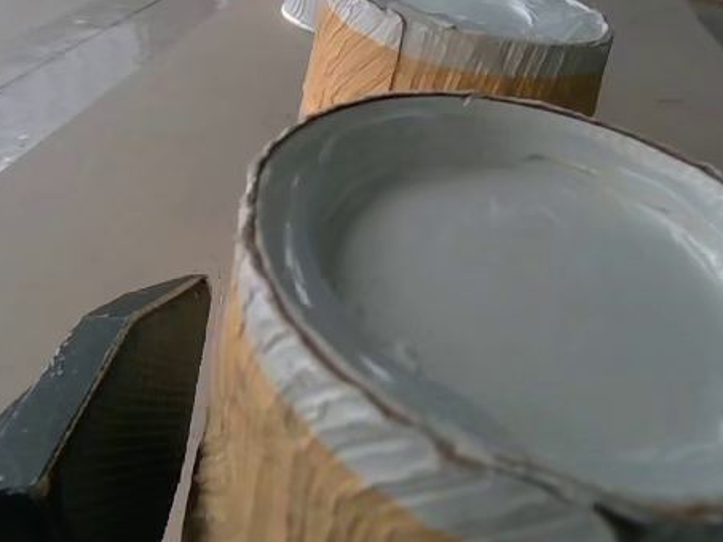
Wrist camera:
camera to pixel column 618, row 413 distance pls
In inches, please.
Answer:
It's 2.2 inches away.
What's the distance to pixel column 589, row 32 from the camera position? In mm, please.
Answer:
123 millimetres.
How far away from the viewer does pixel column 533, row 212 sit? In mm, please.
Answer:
It's 74 millimetres away.
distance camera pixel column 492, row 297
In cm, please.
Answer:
6.5 centimetres, roughly.
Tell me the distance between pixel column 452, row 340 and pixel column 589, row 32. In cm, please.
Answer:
It comes to 9.0 centimetres.
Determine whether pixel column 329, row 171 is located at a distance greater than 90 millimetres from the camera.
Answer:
no
